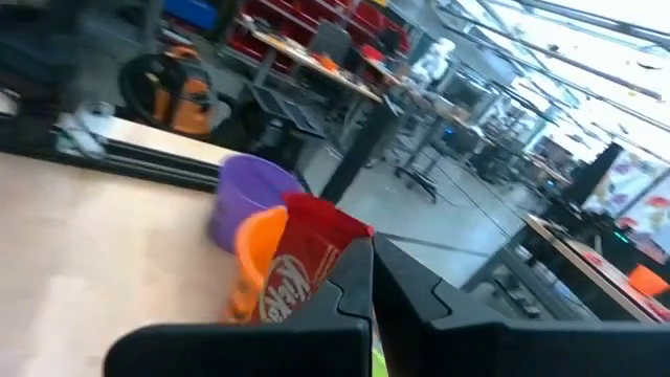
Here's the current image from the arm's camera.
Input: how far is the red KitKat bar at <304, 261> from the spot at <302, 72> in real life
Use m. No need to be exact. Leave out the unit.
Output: 3.8
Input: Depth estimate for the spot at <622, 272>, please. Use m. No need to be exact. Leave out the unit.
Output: 2.5
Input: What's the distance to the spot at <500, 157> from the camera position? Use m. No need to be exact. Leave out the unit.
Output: 4.9
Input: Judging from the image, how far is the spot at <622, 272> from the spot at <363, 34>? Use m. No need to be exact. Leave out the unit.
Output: 3.7
